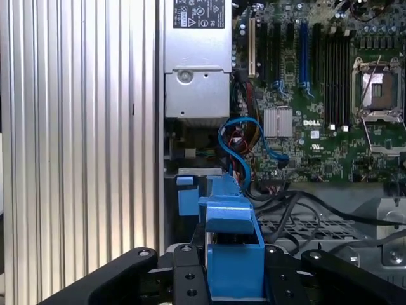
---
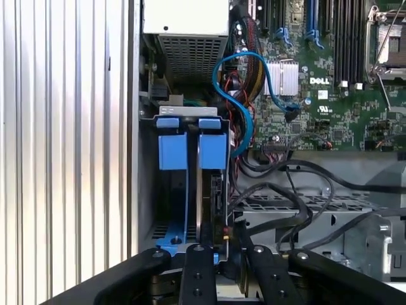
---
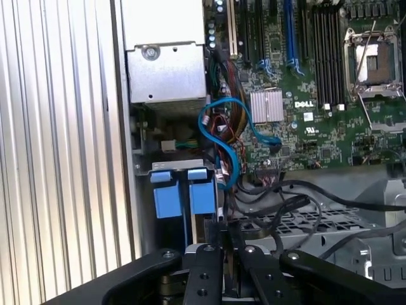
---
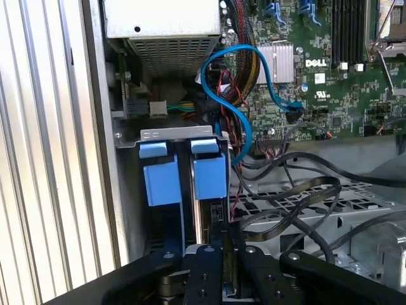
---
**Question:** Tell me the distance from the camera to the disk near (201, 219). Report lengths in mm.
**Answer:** 172 mm

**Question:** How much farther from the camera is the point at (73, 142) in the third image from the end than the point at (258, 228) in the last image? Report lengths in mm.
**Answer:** 90 mm

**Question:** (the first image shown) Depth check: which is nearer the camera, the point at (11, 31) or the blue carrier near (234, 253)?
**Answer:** the blue carrier near (234, 253)

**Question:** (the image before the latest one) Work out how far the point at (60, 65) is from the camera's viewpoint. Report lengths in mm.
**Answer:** 355 mm

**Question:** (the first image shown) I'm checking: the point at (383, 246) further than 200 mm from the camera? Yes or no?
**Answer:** yes

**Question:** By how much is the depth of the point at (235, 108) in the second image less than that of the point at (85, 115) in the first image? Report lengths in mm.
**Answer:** 137 mm

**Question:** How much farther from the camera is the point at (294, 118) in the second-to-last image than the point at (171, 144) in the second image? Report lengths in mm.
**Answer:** 163 mm

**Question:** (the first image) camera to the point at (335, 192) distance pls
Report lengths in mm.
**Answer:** 405 mm

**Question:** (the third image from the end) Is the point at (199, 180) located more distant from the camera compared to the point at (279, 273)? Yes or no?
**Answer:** yes

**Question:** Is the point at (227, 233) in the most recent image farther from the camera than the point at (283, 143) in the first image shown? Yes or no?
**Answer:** no

